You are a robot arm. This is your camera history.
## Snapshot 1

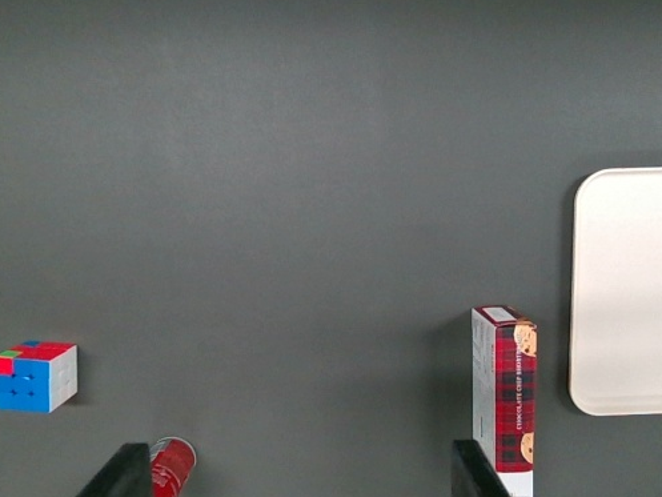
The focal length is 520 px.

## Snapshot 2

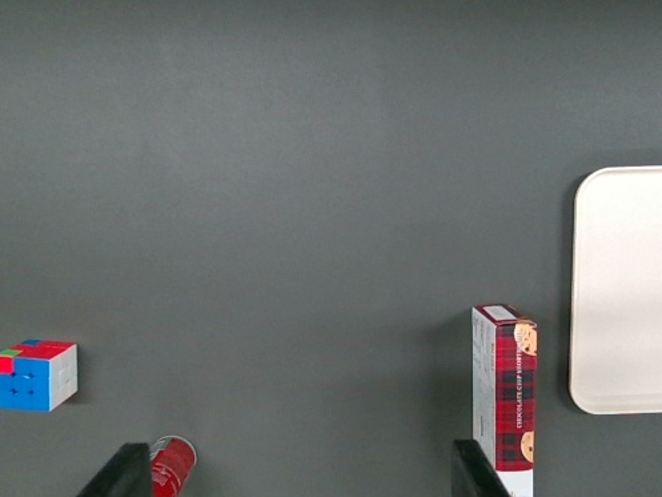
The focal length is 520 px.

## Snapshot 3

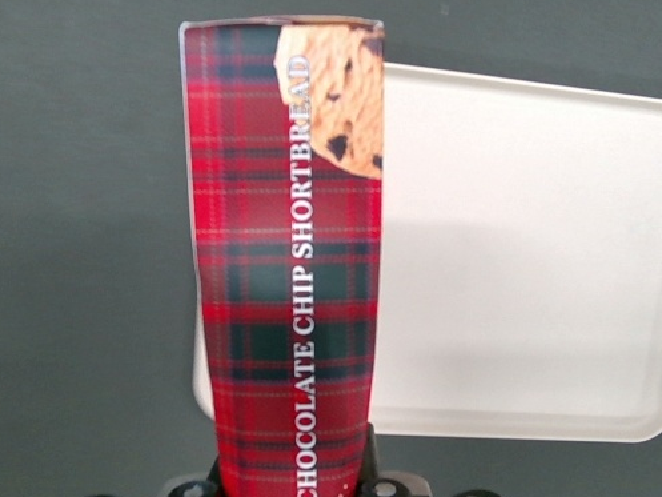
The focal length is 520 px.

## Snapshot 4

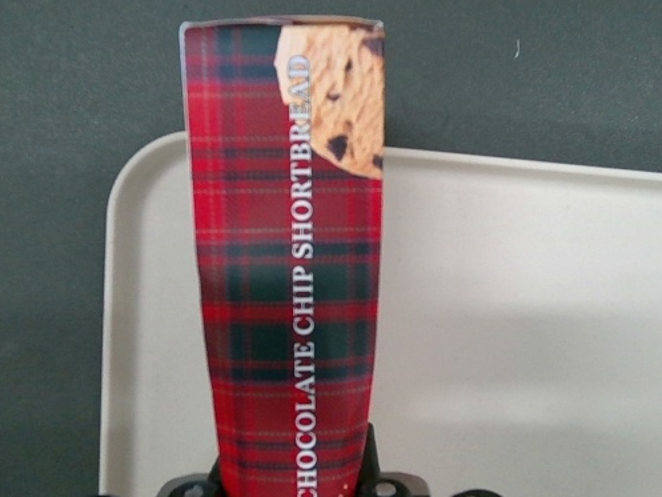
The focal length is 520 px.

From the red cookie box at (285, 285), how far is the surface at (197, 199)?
24 millimeters

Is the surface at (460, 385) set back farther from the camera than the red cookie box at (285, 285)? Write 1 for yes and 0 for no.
1

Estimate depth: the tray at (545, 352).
223 millimeters

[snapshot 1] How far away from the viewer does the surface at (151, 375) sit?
568 millimeters

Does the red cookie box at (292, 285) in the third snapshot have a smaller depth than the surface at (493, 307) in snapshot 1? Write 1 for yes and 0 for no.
1

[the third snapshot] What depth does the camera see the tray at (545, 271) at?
401 millimeters

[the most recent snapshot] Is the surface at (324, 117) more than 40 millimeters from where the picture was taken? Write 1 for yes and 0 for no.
1

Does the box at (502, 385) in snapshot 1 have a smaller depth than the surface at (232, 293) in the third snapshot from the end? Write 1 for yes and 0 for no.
1

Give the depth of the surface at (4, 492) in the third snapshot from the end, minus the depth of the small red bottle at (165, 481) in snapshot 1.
94 millimeters

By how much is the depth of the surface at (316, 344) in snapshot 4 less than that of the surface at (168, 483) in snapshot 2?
387 millimeters

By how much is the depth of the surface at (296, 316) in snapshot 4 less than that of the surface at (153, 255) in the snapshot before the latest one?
270 millimeters

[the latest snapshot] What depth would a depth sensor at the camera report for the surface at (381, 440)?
221 millimeters

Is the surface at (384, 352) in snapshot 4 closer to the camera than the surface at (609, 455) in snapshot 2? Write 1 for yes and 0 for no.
1

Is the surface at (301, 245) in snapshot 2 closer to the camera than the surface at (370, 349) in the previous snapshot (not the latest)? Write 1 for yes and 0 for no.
0

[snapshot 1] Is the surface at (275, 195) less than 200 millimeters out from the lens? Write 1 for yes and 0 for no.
0

